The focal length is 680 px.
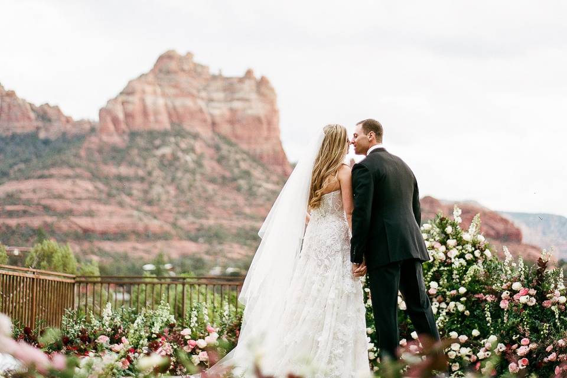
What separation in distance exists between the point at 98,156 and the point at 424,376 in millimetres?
61298

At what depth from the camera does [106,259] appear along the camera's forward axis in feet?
172

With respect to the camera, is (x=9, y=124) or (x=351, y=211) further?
(x=9, y=124)

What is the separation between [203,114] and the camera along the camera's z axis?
71062mm

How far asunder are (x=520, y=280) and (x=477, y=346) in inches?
24.2

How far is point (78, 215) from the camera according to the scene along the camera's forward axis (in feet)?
182

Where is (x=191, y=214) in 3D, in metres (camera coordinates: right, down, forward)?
(-7.82, 2.19, 58.09)

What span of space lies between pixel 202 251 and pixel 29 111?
2396cm

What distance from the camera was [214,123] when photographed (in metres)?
71.1

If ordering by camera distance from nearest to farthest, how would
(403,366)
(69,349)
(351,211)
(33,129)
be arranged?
(403,366)
(351,211)
(69,349)
(33,129)

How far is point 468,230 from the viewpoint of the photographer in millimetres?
5719

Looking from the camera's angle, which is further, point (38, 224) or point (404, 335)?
point (38, 224)

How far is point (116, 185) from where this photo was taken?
58094 millimetres

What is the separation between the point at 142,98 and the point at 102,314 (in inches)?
2484

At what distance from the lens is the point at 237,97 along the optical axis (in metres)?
75.6

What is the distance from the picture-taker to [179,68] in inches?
2985

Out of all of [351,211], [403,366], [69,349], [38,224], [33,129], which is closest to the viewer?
[403,366]

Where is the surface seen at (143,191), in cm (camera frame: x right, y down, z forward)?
(-1198, 18, 5831)

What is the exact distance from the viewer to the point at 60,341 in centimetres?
554

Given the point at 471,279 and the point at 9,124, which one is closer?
the point at 471,279

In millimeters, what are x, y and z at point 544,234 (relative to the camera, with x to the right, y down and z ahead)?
(7399, 1296, 19328)

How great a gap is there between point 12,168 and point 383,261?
58161 millimetres

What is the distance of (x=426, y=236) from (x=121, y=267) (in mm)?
46129
